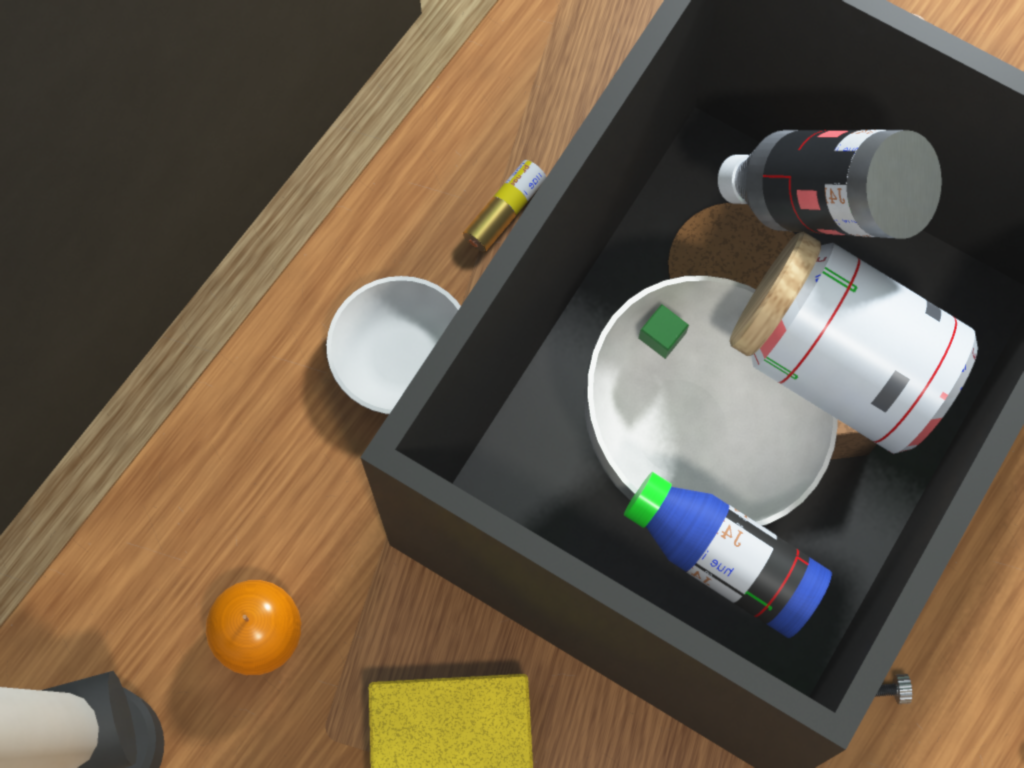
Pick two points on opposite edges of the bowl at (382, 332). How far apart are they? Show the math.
Real span ≈ 9.3 cm
Edge pixels: (344, 390), (418, 279)
Apparent span = √((418 - 344)² + (390 - 279)²) = 133 px
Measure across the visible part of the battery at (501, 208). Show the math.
Real span ≈ 7.3 cm
Edge pixels: (472, 244), (537, 167)
Apparent span = √((537 - 472)² + (244 - 167)²) = 101 px
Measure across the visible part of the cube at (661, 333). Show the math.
Real span ≈ 2.5 cm
Edge pixels: (651, 347), (675, 315)
Apparent span = √((675 - 651)² + (347 - 315)²) = 40 px
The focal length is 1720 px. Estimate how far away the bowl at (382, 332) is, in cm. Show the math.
Distance from the camera = focal length × real span / apparent span = 1720 × 9.3 / 133 = 120.3 cm
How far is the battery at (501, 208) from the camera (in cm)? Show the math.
Distance from the camera = focal length × real span / apparent span = 1720 × 7.3 / 101 = 124.3 cm
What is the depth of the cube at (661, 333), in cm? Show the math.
Distance from the camera = focal length × real span / apparent span = 1720 × 2.5 / 40 = 107.5 cm
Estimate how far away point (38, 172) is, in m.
1.442
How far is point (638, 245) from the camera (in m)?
1.213
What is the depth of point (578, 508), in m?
1.155
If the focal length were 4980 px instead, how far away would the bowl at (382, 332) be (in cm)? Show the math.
Distance from the camera = focal length × real span / apparent span = 4980 × 9.3 / 133 = 348.2 cm
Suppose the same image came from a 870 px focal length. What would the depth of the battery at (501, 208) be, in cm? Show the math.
Distance from the camera = focal length × real span / apparent span = 870 × 7.3 / 101 = 62.9 cm
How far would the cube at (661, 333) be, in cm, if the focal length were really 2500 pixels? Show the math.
Distance from the camera = focal length × real span / apparent span = 2500 × 2.5 / 40 = 156.2 cm
